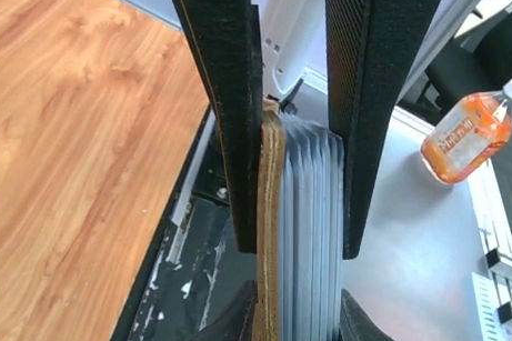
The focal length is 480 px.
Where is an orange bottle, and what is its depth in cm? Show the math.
Position in the image: (470, 132)
Edges: (455, 103), (498, 149)
Span in pixels = sqrt((498 - 455)^2 + (149 - 103)^2) = 63 px
True span: about 10.5 cm
Depth = focal length * true span / span in pixels = 480 * 10.5 / 63 = 80.0 cm
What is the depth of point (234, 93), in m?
0.09
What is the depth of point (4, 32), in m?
0.58
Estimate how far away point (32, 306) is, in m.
0.42
